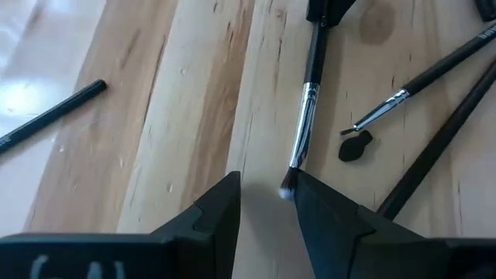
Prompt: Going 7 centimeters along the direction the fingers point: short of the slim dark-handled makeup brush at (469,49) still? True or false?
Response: False

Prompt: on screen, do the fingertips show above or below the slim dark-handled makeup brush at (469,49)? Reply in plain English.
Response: In the 2D image, the fingertips are below the slim dark-handled makeup brush at (469,49).

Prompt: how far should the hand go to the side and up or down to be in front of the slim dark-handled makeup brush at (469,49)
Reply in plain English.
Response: Roughly 9.2 centimeters to the right and 5.6 centimeters up.

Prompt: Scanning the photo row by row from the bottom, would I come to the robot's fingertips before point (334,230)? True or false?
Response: False.

